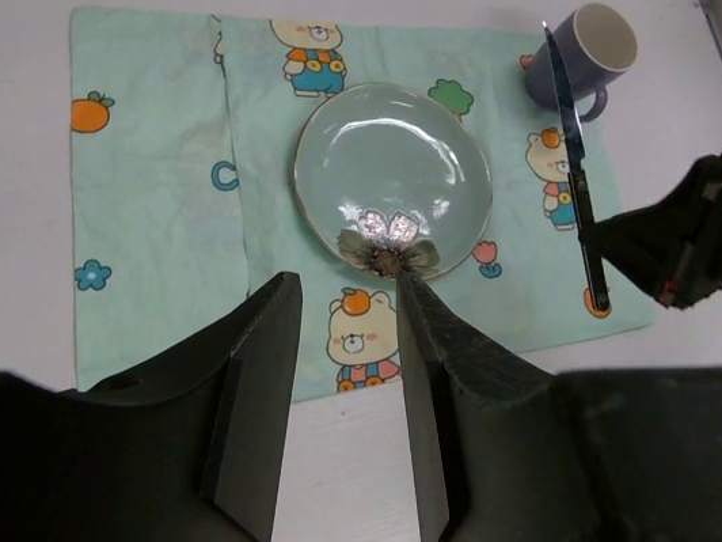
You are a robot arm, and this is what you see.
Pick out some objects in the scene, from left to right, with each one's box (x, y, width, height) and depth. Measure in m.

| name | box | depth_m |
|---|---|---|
| green cartoon placemat | [72, 8, 579, 391] | 0.463 |
| light green plate | [293, 84, 200, 194] | 0.514 |
| purple mug | [520, 3, 118, 119] | 0.545 |

